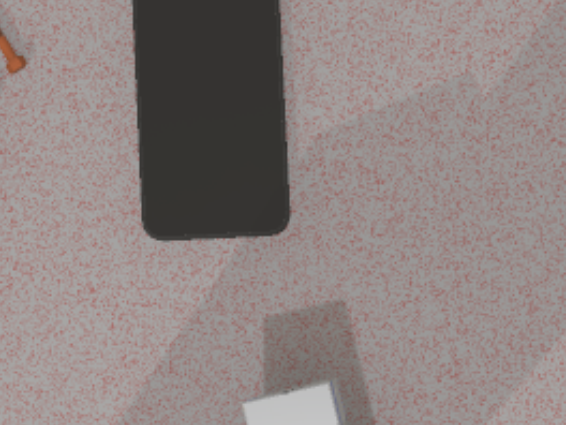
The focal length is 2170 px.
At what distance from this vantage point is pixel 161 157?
111.2 cm

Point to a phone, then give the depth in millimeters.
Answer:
[209, 86], 1114 millimeters

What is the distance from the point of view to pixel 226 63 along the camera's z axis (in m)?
1.114

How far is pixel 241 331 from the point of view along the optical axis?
1.113 m

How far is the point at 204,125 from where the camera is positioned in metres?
1.112
